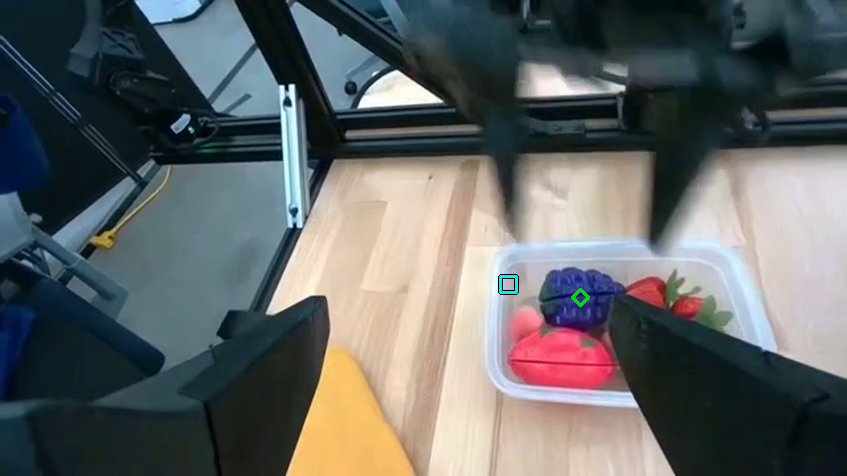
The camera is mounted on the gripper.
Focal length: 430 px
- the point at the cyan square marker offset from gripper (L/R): 5.5 cm to the right
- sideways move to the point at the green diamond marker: 10.0 cm to the right
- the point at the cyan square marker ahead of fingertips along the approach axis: 20.6 cm
